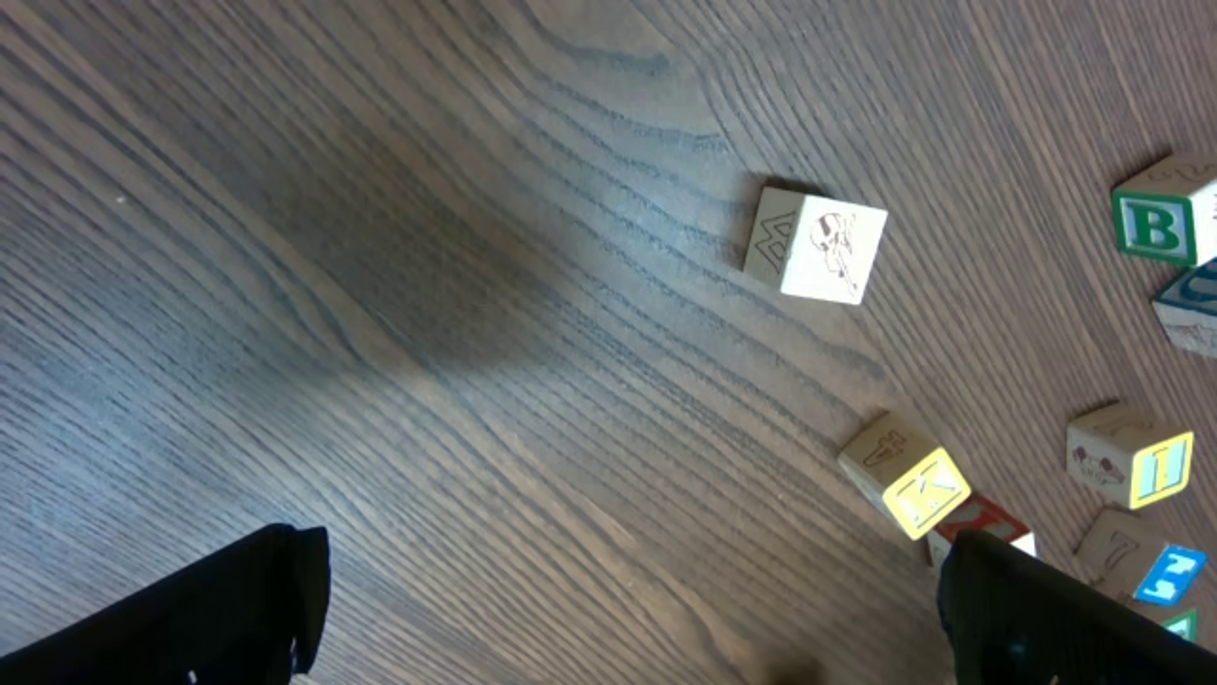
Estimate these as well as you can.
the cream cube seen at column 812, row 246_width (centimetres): 3.9
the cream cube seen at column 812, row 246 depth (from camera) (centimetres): 19.0
